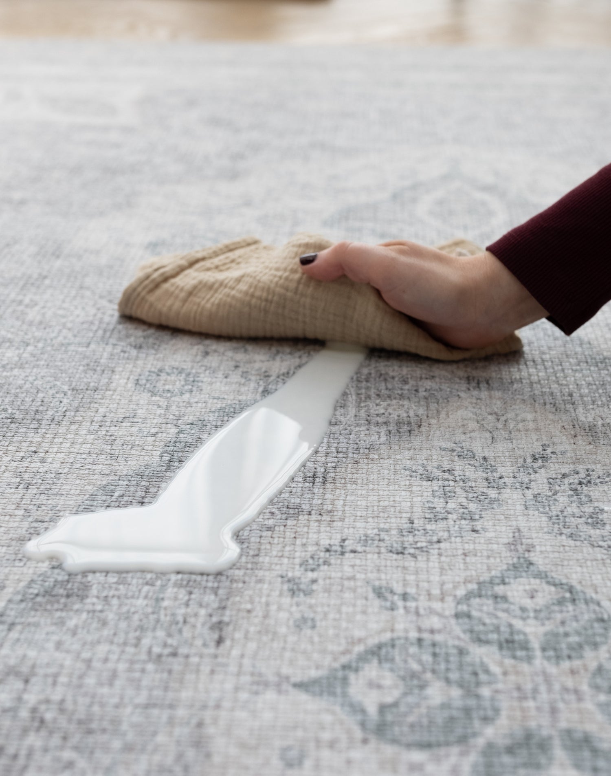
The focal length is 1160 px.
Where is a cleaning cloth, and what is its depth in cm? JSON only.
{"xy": [280, 298], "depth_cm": 75.8}
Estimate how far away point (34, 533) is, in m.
0.618
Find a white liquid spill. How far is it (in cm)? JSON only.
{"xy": [212, 483], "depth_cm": 65.3}
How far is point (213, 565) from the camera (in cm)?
60.2
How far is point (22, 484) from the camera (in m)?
0.647
